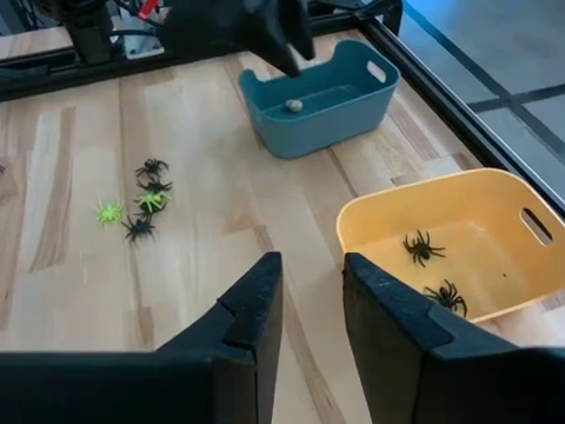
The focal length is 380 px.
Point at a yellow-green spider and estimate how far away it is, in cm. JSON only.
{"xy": [110, 211], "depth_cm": 36.5}
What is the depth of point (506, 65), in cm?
193.3
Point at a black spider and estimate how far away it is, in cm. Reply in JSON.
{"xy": [420, 249], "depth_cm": 31.8}
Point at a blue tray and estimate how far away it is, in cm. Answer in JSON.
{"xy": [326, 118], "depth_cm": 36.2}
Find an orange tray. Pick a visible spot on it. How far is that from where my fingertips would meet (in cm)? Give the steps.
Where the fingertips would meet: pixel (321, 272), depth ≈ 10.9 cm
Orange tray: pixel (514, 259), depth ≈ 30.4 cm
Forward = object depth - fingertip depth = 30.4 - 10.9 = 19.5 cm
Right of the fingertips ≈ 17.4 cm
Down from the fingertips ≈ 2.3 cm
Straight-line distance = √(forward² + right² + down²) = √(19.5² + 17.4² + 2.3²) = 26.2 cm
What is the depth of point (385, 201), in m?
0.30
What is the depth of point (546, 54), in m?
1.98
